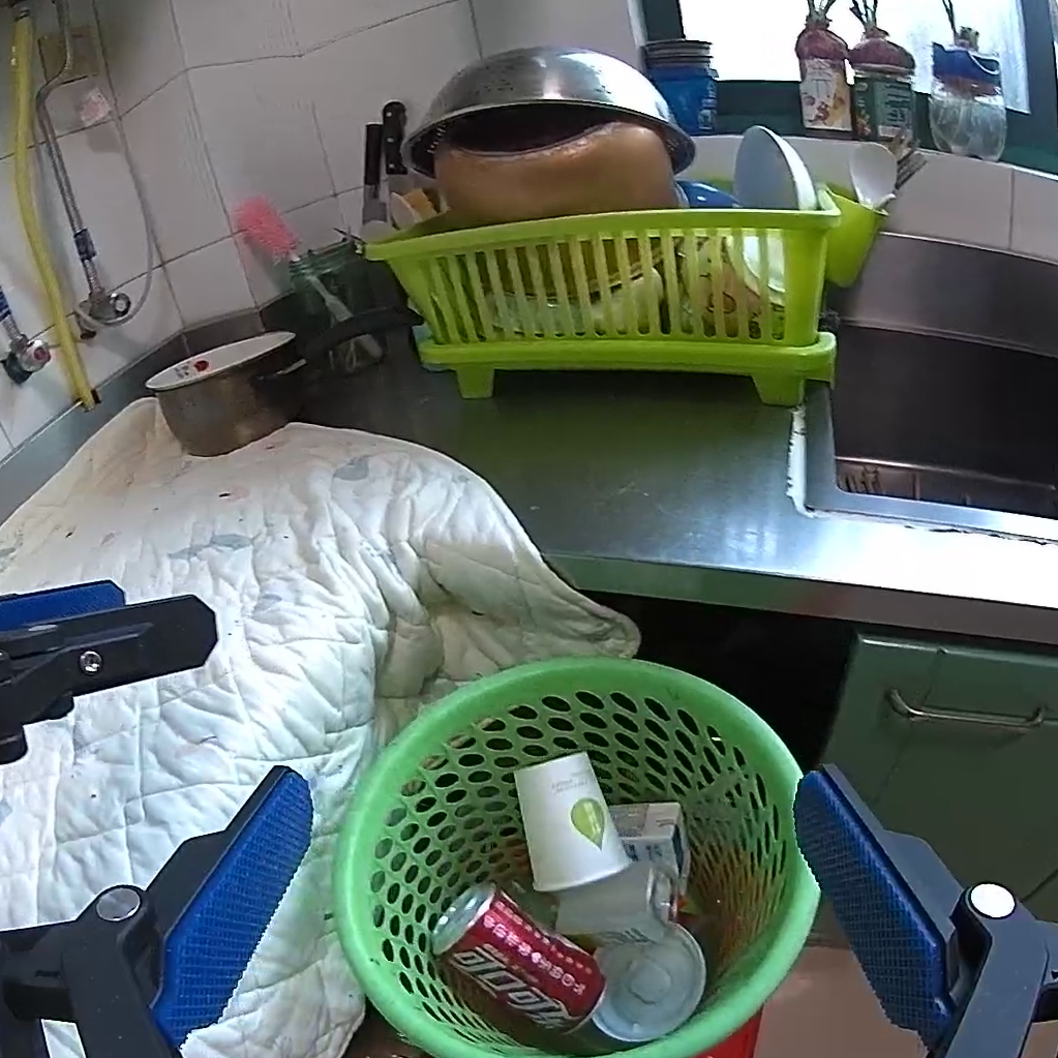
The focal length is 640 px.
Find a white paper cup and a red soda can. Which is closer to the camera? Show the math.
White paper cup: pixel (570, 829), depth: about 39.2 cm
Red soda can: pixel (484, 936), depth: about 35.4 cm
Depths: 35.4 < 39.2
Closer: red soda can
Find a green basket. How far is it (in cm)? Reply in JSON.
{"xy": [432, 824], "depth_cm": 41.8}
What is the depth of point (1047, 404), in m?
0.597
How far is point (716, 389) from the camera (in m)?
0.563
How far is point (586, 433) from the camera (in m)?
0.529
